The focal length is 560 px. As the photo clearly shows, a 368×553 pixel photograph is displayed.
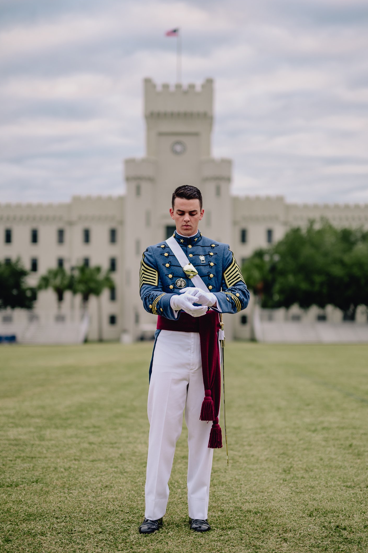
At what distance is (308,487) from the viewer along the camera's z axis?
196 inches

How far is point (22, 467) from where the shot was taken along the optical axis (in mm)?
5663

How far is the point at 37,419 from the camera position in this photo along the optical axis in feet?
27.9

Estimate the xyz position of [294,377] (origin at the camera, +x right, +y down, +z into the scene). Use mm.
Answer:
(2950, 2684, 14844)

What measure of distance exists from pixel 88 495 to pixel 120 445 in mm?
2019

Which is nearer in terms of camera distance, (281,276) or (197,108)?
(281,276)

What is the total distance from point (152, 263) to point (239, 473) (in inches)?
101

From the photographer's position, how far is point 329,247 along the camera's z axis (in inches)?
1797

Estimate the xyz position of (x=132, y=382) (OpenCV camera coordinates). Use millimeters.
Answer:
(-1279, 2615, 13707)

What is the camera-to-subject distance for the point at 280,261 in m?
45.6

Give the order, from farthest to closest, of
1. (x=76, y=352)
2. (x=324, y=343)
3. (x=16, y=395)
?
(x=324, y=343) → (x=76, y=352) → (x=16, y=395)

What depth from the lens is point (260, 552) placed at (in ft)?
11.6

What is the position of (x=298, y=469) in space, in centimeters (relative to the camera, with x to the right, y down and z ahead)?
(116, 196, 563)

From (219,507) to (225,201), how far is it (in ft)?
162

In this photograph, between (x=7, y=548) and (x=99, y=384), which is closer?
(x=7, y=548)

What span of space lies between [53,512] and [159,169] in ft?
170

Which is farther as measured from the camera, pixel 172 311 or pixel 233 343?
pixel 233 343

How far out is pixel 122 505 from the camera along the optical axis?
14.8 feet

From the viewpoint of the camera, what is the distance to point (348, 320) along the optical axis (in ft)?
151

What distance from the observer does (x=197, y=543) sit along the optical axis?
12.1 feet

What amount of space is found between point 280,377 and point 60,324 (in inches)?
1260

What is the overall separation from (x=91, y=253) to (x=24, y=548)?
54.6 meters

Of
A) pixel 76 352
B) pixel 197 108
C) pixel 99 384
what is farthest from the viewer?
pixel 197 108
